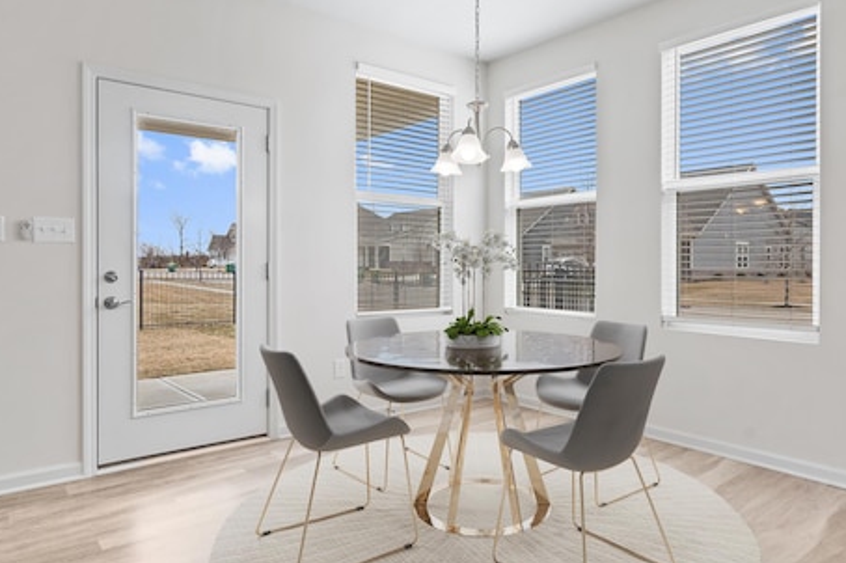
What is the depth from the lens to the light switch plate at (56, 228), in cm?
315.7
